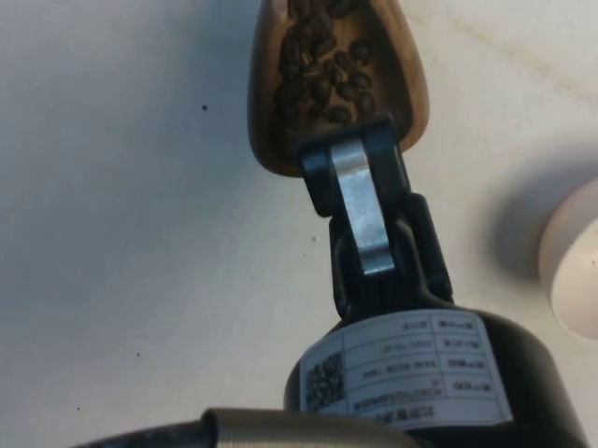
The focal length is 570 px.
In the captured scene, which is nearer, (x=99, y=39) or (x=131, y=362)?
(x=99, y=39)

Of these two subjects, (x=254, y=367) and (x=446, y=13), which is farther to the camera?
(x=254, y=367)

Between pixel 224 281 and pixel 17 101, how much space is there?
15.7cm

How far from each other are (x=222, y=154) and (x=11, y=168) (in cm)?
11.4

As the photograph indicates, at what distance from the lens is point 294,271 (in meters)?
0.373

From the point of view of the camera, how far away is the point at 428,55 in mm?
307

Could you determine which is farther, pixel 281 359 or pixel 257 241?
pixel 281 359

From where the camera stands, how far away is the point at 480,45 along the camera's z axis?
307 millimetres

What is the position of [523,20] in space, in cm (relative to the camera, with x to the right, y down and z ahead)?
(11.8, -11.3, 30.3)

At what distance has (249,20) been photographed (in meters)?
0.286

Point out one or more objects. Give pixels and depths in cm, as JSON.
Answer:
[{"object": "cup", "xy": [581, 266], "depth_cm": 39.0}]

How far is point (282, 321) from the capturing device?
395 mm

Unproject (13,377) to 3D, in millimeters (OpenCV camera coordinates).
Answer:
(-196, 98, 392)

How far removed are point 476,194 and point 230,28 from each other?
18.0 cm

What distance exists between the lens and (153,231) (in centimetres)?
34.3

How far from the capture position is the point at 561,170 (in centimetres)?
35.6

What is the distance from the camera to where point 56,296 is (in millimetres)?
360

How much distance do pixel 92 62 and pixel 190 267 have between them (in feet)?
0.441
